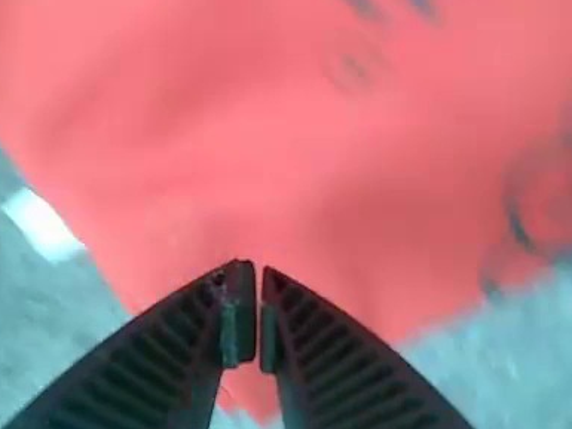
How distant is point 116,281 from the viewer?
19.2 centimetres

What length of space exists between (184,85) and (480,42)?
7.0cm

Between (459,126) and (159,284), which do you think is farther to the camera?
(159,284)

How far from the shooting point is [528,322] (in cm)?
19.3

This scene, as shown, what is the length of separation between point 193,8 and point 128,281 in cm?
8.1

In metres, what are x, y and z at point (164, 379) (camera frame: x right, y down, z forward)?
(-0.018, 0.024, 0.100)

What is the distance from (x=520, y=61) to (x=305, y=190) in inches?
2.41

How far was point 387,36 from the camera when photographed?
0.151 meters

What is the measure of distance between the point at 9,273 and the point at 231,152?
0.075m

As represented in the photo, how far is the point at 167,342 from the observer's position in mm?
109

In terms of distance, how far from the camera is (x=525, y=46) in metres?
0.151

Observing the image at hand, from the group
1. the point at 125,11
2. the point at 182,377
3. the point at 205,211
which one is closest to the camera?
the point at 182,377

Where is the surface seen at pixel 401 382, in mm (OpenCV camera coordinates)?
(17, 24, 99)

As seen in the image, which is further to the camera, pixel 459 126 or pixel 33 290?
pixel 33 290

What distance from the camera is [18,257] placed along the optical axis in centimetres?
18.8

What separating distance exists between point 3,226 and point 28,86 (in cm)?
4.2

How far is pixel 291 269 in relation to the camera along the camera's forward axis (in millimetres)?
188

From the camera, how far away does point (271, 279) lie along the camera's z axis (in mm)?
127

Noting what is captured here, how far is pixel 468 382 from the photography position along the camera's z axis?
0.206 metres

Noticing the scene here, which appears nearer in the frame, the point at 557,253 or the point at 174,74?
the point at 174,74

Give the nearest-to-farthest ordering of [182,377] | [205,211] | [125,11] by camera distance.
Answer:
[182,377]
[125,11]
[205,211]

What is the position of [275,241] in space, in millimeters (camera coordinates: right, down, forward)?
(-3, 7, 183)

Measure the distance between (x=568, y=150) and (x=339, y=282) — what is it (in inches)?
2.74
